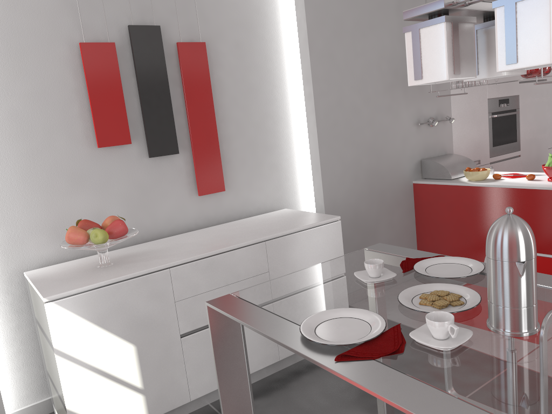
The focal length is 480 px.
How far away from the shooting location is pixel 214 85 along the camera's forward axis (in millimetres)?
3286

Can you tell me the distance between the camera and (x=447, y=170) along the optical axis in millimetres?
4064

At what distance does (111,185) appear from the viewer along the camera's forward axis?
2939mm

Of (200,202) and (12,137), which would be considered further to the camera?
(200,202)

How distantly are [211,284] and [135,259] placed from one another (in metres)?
0.44

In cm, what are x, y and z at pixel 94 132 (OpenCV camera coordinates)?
(-108, -45, 286)

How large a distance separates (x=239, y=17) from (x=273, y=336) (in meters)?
2.71

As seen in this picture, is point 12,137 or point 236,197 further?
point 236,197

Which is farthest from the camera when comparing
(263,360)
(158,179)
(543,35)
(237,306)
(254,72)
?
(254,72)

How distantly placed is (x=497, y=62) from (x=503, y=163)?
183 inches

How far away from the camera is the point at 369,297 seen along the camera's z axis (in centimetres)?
139

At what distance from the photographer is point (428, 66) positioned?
3.20 ft

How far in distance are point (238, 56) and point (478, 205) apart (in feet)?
7.10

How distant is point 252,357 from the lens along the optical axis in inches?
111

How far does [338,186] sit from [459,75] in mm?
2775

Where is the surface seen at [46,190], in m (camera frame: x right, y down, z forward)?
(-1.31, -0.09, 2.73)

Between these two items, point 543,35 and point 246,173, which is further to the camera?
point 246,173

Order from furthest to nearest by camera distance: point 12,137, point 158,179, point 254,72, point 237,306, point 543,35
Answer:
point 254,72 > point 158,179 > point 12,137 > point 237,306 > point 543,35

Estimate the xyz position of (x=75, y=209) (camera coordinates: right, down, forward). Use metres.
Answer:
(-1.19, 0.01, 2.83)

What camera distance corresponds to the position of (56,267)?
2.66m

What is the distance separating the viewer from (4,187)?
261 centimetres

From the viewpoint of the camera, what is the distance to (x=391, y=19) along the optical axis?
3.92 meters

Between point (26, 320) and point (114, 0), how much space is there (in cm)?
194
